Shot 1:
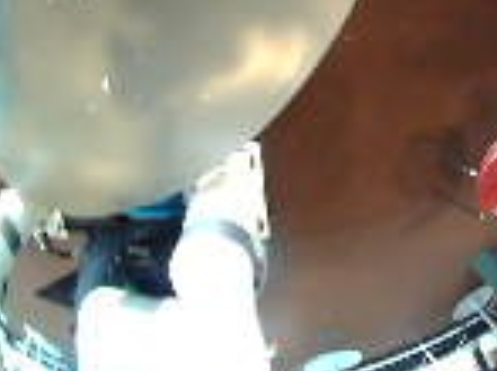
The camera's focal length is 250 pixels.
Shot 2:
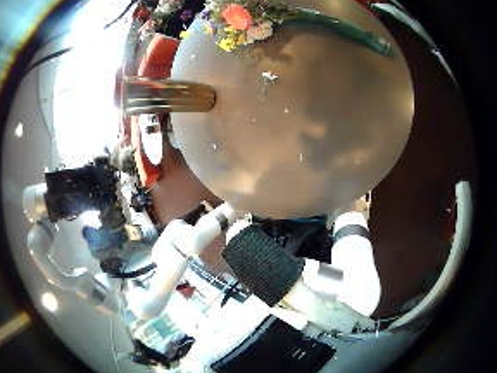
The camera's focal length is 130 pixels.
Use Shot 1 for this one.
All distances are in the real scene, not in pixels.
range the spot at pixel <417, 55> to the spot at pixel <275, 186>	93 centimetres.
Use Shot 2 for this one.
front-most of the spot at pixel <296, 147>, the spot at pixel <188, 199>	The spot at pixel <296, 147>.
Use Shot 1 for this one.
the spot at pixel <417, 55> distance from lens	86 centimetres.
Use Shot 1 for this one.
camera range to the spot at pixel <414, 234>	141 centimetres.
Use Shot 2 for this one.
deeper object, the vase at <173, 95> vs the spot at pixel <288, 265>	The vase at <173, 95>.
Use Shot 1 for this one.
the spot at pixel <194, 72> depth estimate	30 centimetres.
